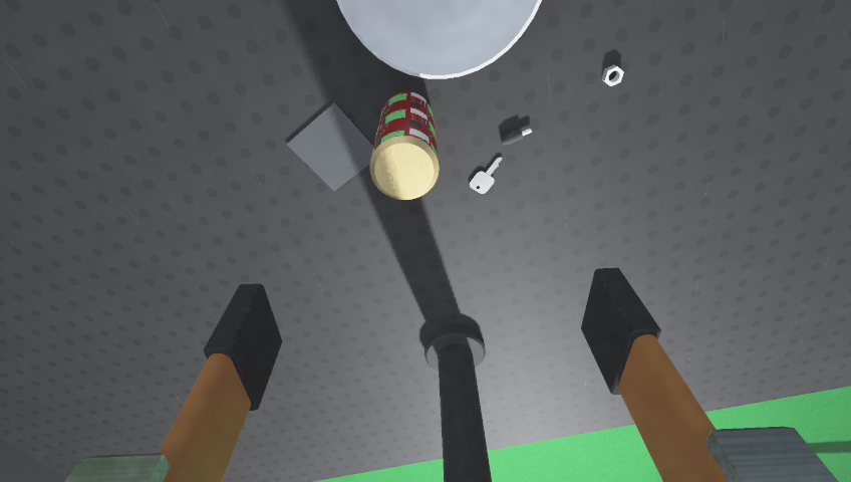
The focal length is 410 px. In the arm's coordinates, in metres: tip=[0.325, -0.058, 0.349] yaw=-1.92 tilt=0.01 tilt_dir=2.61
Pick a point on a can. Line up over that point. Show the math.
Can: at (404, 148)
Spot straight below the gripper: (420, 80)
Offset right in the image ≈ -0.013 m
Offset up in the image ≈ -0.017 m
Image right, in the arm's axes = (cos(yaw), sin(yaw)) = (cos(-1.92), sin(-1.92)) = (-0.342, -0.940)
Image up, in the arm's axes = (-sin(yaw), cos(yaw)) = (0.940, -0.342)
Move = offset right × image right + offset up × image up = -0.013 × (-0.342, -0.940) + (-0.017) × (0.940, -0.342) = (-0.012, 0.018) m
New position = tip + move = (0.325, -0.058) + (-0.012, 0.018) = (0.313, -0.040) m
Distance to move = √((-0.012)² + 0.018²) = 0.022 m
Lined up before the move (within 0.02 m)? 0.022 ≥ 0.02, so no
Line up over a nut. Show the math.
Nut: at (615, 78)
Spot straight below the gripper: (420, 80)
Offset right in the image ≈ 0.192 m
Offset up in the image ≈ -0.006 m
Image right, in the arm's axes = (cos(yaw), sin(yaw)) = (cos(-1.92), sin(-1.92)) = (-0.342, -0.940)
Image up, in the arm's axes = (-sin(yaw), cos(yaw)) = (0.940, -0.342)
Move = offset right × image right + offset up × image up = 0.192 × (-0.342, -0.940) + (-0.006) × (0.940, -0.342) = (-0.071, -0.178) m
New position = tip + move = (0.325, -0.058) + (-0.071, -0.178) = (0.254, -0.236) m
Distance to move = √((-0.071)² + (-0.178)²) = 0.192 m
Lined up before the move (within 0.02 m)? 0.192 ≥ 0.02, so no
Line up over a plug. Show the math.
Plug: at (515, 136)
Spot straight below the gripper: (420, 80)
Offset right in the image ≈ 0.096 m
Offset up in the image ≈ -0.057 m
Image right, in the arm's axes = (cos(yaw), sin(yaw)) = (cos(-1.92), sin(-1.92)) = (-0.342, -0.940)
Image up, in the arm's axes = (-sin(yaw), cos(yaw)) = (0.940, -0.342)
Move = offset right × image right + offset up × image up = 0.096 × (-0.342, -0.940) + (-0.057) × (0.940, -0.342) = (-0.086, -0.071) m
New position = tip + move = (0.325, -0.058) + (-0.086, -0.071) = (0.239, -0.129) m
Distance to move = √((-0.086)² + (-0.071)²) = 0.112 m
Lined up before the move (within 0.02 m)? 0.112 ≥ 0.02, so no
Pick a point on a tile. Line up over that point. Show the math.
Tile: at (333, 147)
Spot straight below the gripper: (420, 80)
Offset right in the image ≈ -0.095 m
Offset up in the image ≈ -0.064 m
Image right, in the arm's axes = (cos(yaw), sin(yaw)) = (cos(-1.92), sin(-1.92)) = (-0.342, -0.940)
Image up, in the arm's axes = (-sin(yaw), cos(yaw)) = (0.940, -0.342)
Move = offset right × image right + offset up × image up = -0.095 × (-0.342, -0.940) + (-0.064) × (0.940, -0.342) = (-0.028, 0.111) m
New position = tip + move = (0.325, -0.058) + (-0.028, 0.111) = (0.297, 0.053) m
Distance to move = √((-0.028)² + 0.111²) = 0.114 m
Lined up before the move (within 0.02 m)? 0.114 ≥ 0.02, so no
